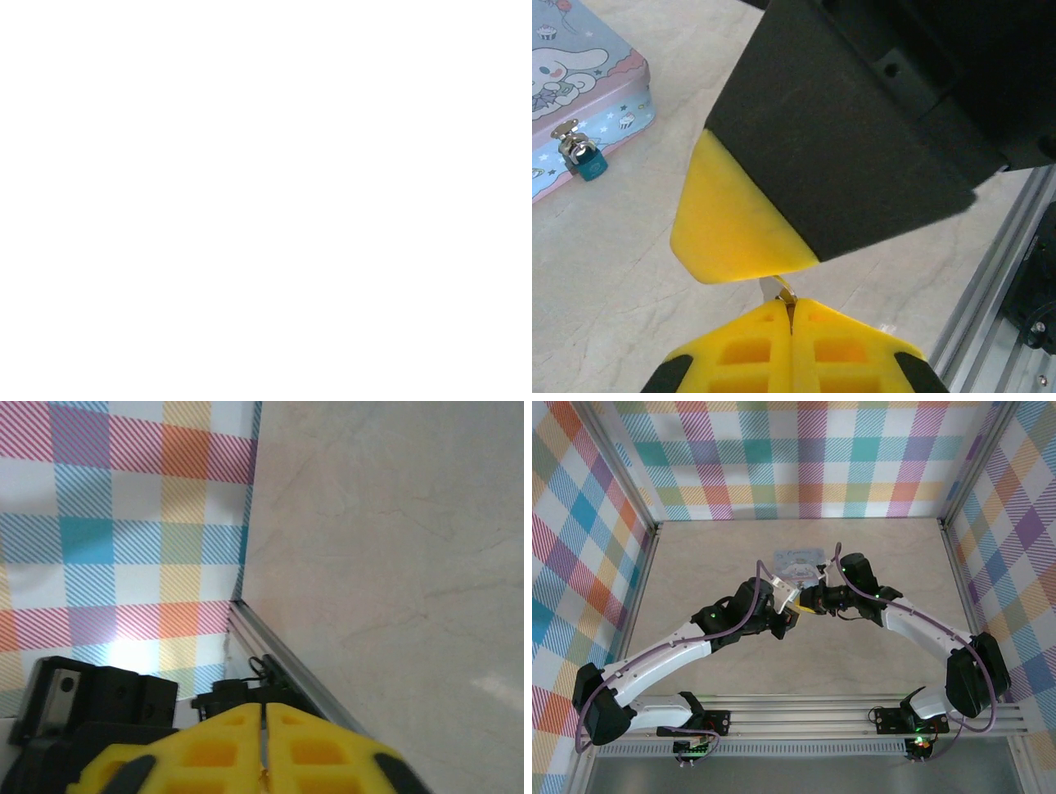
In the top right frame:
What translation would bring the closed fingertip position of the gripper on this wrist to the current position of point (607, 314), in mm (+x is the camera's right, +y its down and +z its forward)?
(-148, 60, 165)

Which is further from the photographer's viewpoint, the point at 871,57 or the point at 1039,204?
the point at 1039,204

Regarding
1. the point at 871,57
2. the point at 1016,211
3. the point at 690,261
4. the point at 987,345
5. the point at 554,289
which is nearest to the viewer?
the point at 871,57

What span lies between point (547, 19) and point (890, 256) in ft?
1.26

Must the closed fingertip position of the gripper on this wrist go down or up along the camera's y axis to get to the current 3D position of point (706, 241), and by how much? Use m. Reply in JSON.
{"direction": "up", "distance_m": 0.025}

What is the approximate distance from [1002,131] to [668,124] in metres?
0.33

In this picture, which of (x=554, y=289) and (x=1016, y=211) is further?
(x=1016, y=211)

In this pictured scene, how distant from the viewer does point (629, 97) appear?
0.28 meters

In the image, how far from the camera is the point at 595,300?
0.853 ft

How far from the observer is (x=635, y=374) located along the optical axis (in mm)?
247

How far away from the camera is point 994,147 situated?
0.219 feet

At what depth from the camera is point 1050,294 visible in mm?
358

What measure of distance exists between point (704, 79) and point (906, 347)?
374mm

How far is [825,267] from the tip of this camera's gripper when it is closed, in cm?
23.3

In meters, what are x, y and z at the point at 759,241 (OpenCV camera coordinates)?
(-0.006, 0.009, 0.066)

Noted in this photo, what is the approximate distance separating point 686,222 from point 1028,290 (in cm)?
41.7

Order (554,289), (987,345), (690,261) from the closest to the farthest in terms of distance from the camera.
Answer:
1. (690,261)
2. (554,289)
3. (987,345)

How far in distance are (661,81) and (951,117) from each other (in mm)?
363

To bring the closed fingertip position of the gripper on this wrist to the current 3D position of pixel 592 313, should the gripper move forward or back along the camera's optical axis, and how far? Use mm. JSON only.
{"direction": "forward", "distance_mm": 163}

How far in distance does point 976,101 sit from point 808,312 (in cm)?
6.1

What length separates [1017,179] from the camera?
440 mm

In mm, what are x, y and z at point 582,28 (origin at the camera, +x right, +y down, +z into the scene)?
(-177, -144, 272)

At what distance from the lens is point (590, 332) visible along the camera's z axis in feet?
0.82

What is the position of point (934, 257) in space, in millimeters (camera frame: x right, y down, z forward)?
(162, 67, 356)

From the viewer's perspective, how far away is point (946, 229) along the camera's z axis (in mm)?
375

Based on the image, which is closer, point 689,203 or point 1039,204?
point 689,203

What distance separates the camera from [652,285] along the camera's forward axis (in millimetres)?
275
